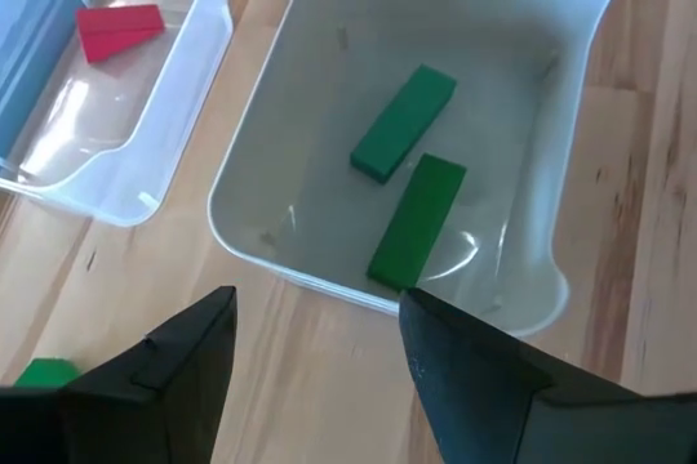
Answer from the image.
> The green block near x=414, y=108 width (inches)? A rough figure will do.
approximately 1 inch
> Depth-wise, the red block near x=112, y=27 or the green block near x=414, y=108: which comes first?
the green block
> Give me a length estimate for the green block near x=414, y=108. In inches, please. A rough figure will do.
approximately 3 inches
